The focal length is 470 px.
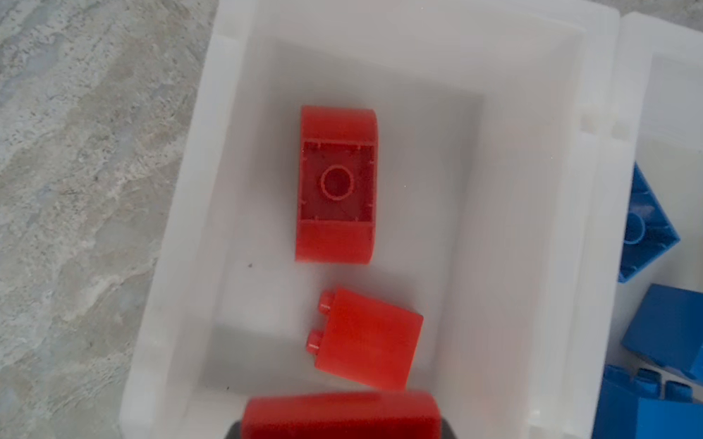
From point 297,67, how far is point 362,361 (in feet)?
0.40

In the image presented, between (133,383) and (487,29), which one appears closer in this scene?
(133,383)

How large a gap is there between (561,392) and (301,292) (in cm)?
10.8

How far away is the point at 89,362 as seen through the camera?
0.20m

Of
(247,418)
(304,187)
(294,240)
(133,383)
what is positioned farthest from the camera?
(294,240)

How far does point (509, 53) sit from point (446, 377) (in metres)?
0.12

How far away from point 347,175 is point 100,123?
11.0 cm

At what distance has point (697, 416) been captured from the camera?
201 mm

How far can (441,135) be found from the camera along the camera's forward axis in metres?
0.22

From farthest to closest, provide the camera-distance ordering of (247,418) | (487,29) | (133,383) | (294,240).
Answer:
(294,240), (487,29), (133,383), (247,418)

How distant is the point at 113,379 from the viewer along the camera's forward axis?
0.674 ft

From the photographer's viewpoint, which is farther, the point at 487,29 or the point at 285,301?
the point at 285,301

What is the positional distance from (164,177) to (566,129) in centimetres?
16.0

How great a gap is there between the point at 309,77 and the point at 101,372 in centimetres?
14.8

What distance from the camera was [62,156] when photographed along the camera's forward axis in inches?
7.89

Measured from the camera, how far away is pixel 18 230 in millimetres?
199

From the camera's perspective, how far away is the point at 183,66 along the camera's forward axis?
0.21 metres

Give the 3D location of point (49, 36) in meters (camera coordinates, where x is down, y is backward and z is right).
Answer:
(-0.075, -0.198, -0.132)

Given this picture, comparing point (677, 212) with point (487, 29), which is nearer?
point (487, 29)

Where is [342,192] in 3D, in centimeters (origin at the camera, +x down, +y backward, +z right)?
(-1.1, -19.2, -0.4)

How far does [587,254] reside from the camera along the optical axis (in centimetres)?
14.5

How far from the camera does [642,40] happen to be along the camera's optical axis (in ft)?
0.48

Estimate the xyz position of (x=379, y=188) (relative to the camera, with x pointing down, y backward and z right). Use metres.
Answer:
(-0.014, -0.215, 0.012)
